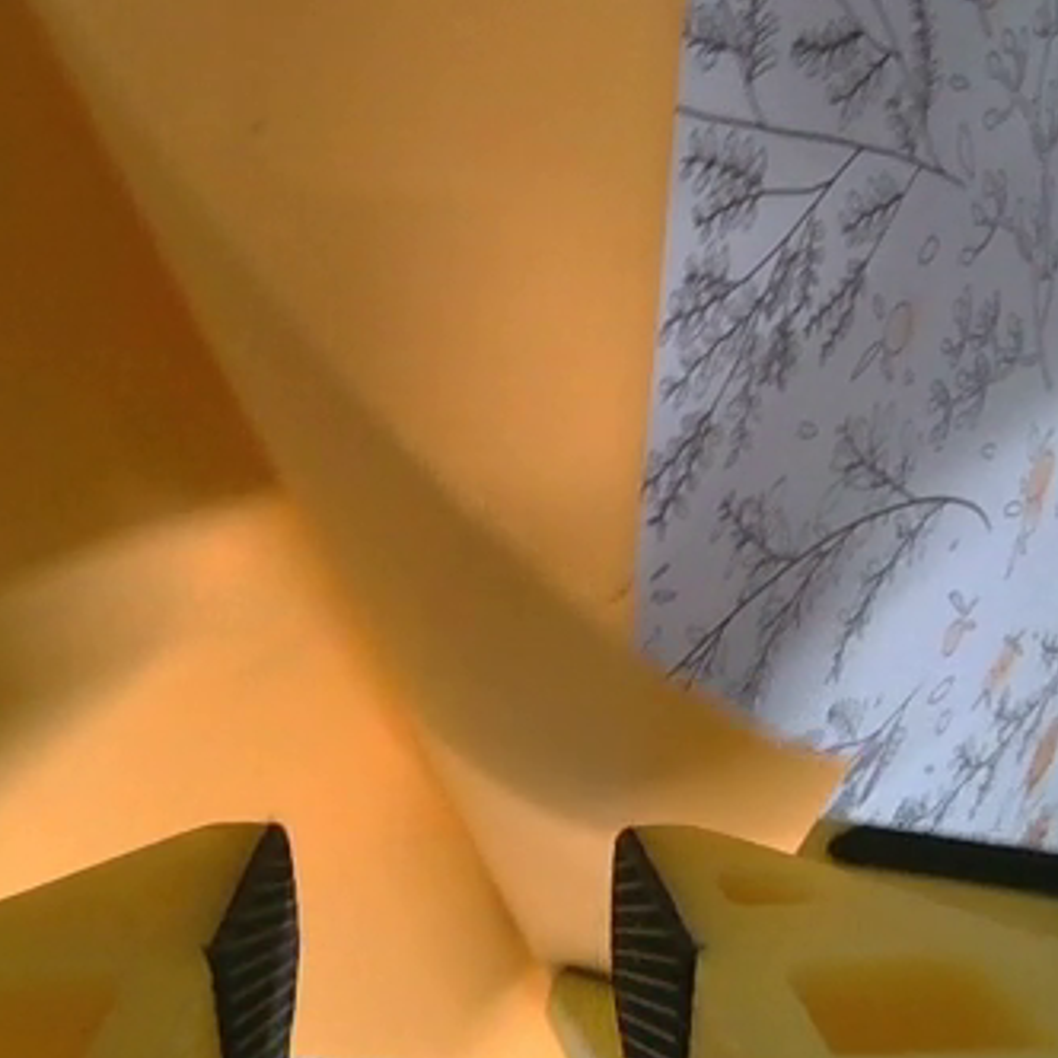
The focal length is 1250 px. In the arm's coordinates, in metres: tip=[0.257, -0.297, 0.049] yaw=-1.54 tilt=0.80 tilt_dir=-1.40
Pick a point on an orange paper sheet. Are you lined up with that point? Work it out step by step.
Orange paper sheet: pixel (138, 65)
Spot straight below the gripper: (197, 710)
Error right in the picture ~ 0.000 m
Error up in the picture ~ 0.058 m
Picture right, in the arm's axes = (cos(yaw), sin(yaw)) = (cos(-1.54), sin(-1.54)) = (0.031, -1.000)
Picture up, in the arm's axes = (-sin(yaw), cos(yaw)) = (1.000, 0.031)
Move = error right * picture right + error up * picture up = 0.000 * (0.031, -1.000) + 0.058 * (1.000, 0.031) = (0.058, 0.002) m
Target = tip + move = (0.257, -0.297) + (0.058, 0.002) = (0.315, -0.295) m
Length of the move = sqrt(0.058**2 + 0.002**2) = 0.058 m
Lined up (within 0.02 m)? 0.058 >= 0.02, so no
